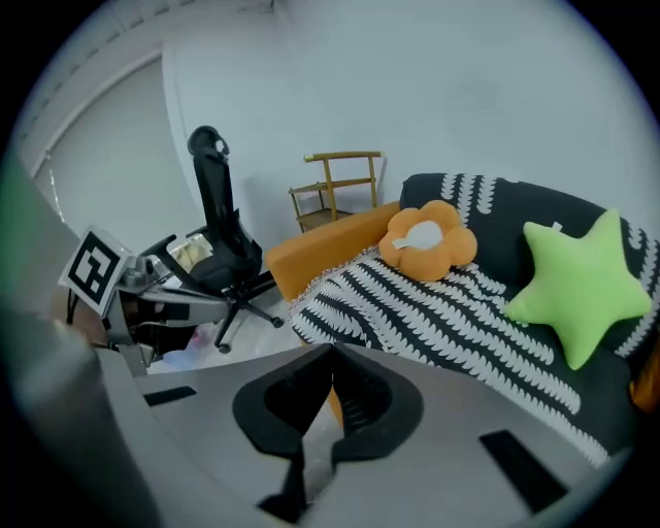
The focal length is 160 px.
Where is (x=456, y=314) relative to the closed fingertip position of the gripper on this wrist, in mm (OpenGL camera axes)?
(289, -55, -184)

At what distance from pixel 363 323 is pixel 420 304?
14.8cm

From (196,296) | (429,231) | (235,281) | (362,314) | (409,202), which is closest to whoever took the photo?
(196,296)

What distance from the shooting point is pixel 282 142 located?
1006mm

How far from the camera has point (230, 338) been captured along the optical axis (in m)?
0.927

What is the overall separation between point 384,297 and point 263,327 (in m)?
0.889

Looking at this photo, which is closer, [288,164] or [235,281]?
[235,281]

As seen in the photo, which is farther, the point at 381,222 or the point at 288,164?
the point at 288,164

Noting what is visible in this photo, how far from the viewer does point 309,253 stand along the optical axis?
0.508 meters

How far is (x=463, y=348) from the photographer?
229mm

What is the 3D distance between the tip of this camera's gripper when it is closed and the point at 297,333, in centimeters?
34.6

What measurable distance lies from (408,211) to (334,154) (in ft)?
1.207

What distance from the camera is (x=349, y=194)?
3.293 feet

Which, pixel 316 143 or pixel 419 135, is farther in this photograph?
pixel 316 143

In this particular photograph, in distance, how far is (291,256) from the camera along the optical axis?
1.596 feet

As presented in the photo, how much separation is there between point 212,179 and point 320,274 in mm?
673

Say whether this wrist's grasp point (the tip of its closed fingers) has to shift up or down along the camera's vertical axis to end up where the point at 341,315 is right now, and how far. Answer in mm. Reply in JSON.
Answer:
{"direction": "down", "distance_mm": 69}

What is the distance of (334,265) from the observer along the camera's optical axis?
0.566 metres

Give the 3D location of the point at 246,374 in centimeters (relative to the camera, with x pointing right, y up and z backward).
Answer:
(-3.8, -4.8, -5.6)

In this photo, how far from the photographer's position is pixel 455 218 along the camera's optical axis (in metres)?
0.402

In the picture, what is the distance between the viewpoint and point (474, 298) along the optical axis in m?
0.307

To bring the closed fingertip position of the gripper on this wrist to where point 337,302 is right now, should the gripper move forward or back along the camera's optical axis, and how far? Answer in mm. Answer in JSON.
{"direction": "forward", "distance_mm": 318}

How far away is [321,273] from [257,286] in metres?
0.921

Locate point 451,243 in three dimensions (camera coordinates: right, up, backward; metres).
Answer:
(0.344, 0.065, -0.384)

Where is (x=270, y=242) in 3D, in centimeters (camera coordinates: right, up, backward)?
(-54.5, 21.1, -132.5)

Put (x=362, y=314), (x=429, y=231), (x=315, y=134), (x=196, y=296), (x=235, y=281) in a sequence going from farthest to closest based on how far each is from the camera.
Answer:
(x=315, y=134), (x=235, y=281), (x=429, y=231), (x=362, y=314), (x=196, y=296)

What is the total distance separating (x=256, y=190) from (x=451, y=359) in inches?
56.27
